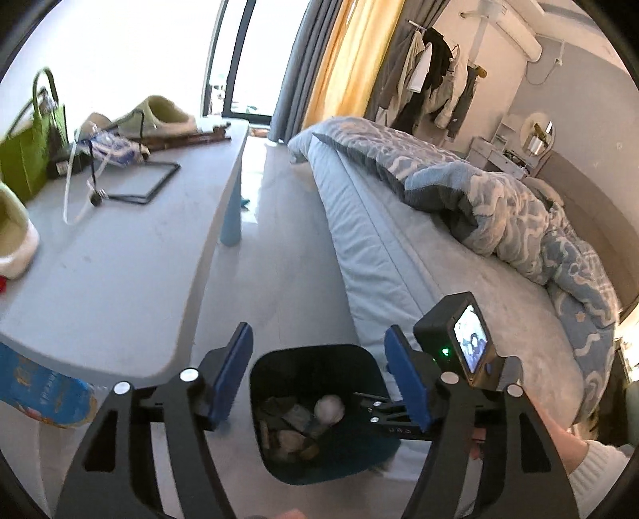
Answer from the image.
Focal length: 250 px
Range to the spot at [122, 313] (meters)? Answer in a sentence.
The spot at [122, 313] appears at a camera distance of 0.165 m.
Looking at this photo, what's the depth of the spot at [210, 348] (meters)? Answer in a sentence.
The camera sees the spot at [210, 348] at a depth of 0.601 m.
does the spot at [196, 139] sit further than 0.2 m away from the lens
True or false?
True.
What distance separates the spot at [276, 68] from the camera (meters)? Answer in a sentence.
The depth of the spot at [276, 68] is 1.597 m.
